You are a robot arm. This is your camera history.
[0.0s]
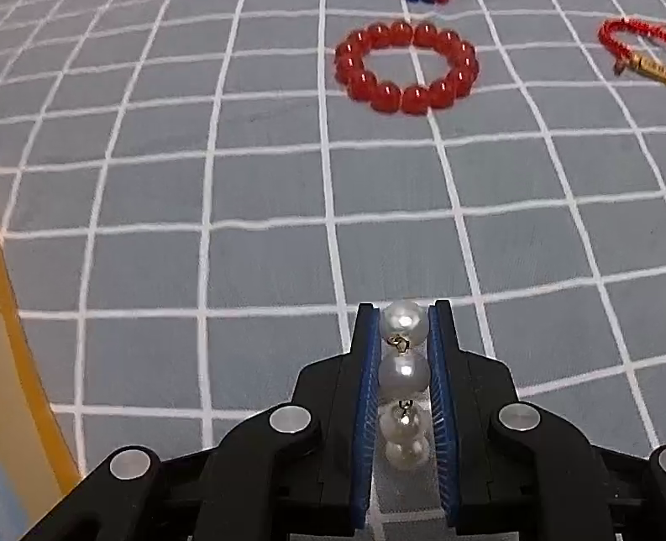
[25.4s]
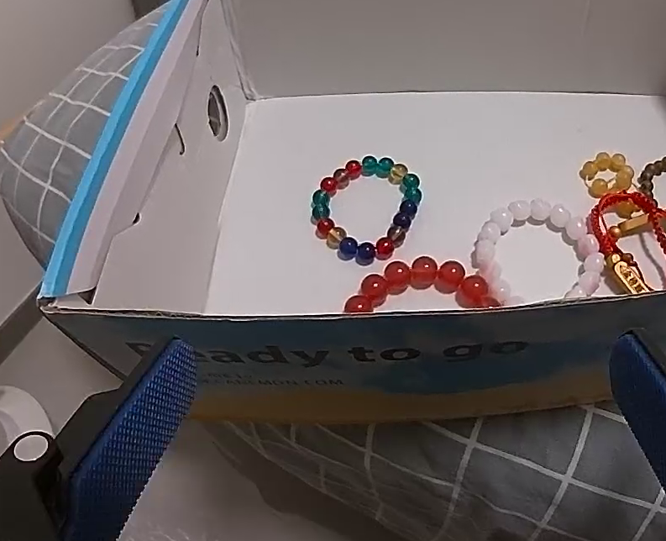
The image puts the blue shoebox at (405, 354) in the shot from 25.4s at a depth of 15.0 centimeters.
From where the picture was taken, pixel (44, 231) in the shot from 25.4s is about 35.4 centimeters away.
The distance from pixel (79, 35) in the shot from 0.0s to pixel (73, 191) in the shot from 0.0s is 13.6 centimeters.
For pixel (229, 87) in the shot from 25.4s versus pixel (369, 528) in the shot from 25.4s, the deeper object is pixel (369, 528) in the shot from 25.4s.
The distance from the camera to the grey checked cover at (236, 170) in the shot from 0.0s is 21.2 centimeters.
